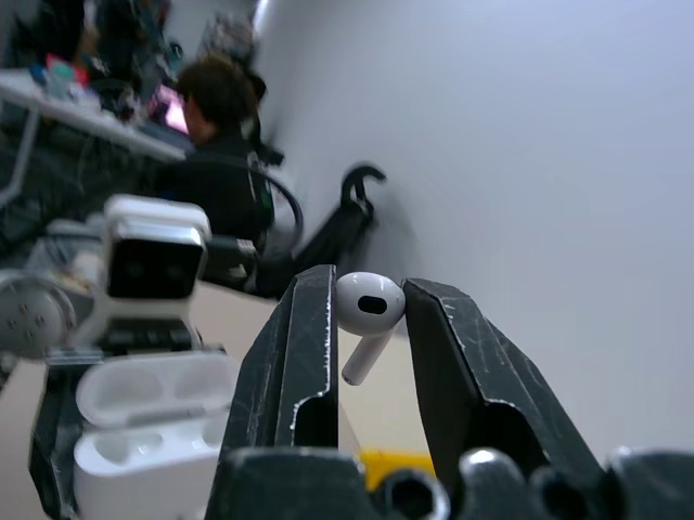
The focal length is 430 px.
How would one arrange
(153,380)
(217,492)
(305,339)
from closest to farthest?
(217,492) < (305,339) < (153,380)

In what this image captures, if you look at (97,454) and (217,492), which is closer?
(217,492)

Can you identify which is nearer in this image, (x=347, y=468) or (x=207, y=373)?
(x=347, y=468)

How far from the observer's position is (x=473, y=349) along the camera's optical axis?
0.066m

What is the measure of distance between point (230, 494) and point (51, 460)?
123 millimetres

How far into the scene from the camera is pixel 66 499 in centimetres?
12.5

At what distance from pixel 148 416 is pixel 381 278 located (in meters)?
0.086

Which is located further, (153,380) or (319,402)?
(153,380)

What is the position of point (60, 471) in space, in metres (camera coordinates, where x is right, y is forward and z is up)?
(-0.086, 0.130, -0.065)

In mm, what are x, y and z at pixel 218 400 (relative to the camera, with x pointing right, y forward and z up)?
(-42, 144, -48)

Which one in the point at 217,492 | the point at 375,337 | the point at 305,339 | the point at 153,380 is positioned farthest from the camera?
the point at 153,380

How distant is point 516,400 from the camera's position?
6.0 cm

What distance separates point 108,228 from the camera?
0.189 meters

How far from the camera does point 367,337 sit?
111 mm

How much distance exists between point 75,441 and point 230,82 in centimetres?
117.2

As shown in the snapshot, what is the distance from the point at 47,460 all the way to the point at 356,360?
0.342 feet

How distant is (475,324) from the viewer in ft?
0.235

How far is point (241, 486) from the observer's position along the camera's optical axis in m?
0.046

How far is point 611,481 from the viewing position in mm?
48

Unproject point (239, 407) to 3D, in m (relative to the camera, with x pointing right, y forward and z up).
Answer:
(-0.014, 0.060, -0.021)

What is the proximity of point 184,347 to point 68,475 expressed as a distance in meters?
0.068

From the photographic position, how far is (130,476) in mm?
115

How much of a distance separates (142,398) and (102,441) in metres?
0.016
